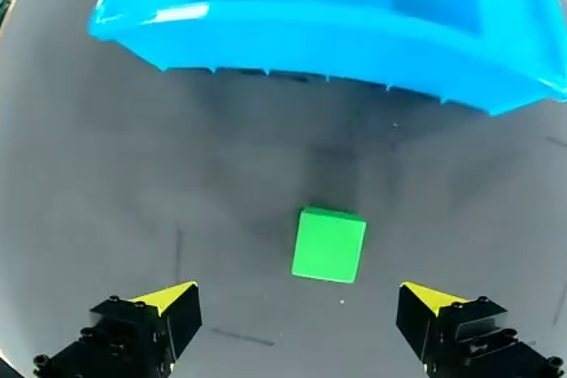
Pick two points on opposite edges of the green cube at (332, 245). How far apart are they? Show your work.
True size: about 3.0 cm
Endpoints: (296, 240), (361, 250)
Size in pixels = sqrt((361 - 296)^2 + (250 - 240)^2) = 66 px
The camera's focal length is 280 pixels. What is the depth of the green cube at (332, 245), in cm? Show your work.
Depth = focal length * true size / size in pixels = 280 * 3.0 / 66 = 12.7 cm
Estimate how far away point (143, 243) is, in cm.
15.5
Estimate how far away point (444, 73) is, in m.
0.107
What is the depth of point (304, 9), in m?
0.076
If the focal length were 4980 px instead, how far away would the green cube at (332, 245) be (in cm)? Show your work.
Depth = focal length * true size / size in pixels = 4980 * 3.0 / 66 = 226.4 cm
